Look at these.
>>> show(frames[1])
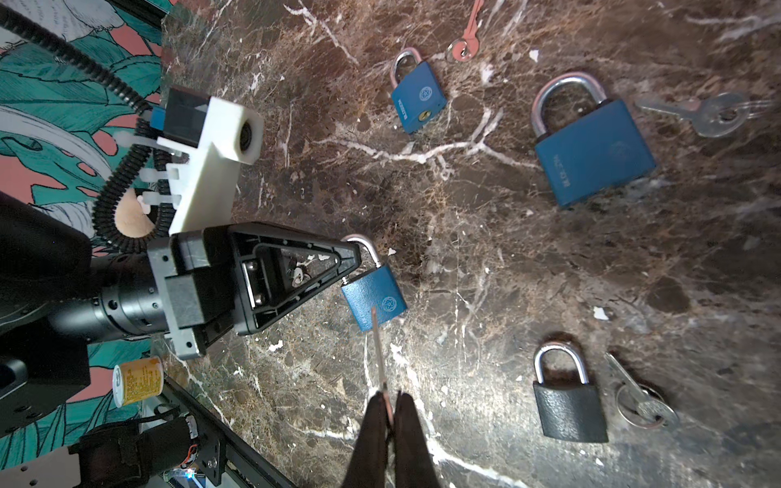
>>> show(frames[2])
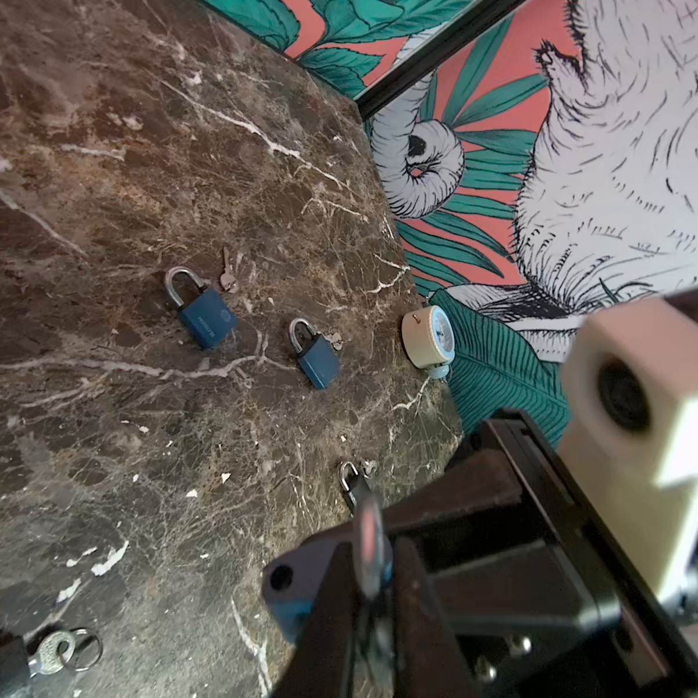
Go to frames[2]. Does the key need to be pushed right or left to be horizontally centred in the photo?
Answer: Right.
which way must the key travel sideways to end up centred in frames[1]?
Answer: Left.
